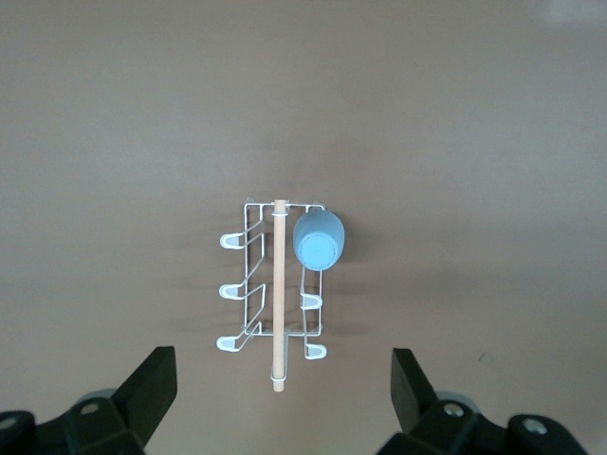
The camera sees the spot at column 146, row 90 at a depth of 598 mm.
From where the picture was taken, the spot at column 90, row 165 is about 610 mm away.
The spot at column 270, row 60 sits 596 mm from the camera.
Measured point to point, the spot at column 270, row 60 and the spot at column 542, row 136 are 476 mm apart.
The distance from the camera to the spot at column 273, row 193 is 623 mm.
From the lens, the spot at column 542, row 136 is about 619 mm away.
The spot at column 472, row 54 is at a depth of 601 mm.
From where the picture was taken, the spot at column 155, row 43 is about 589 mm away.
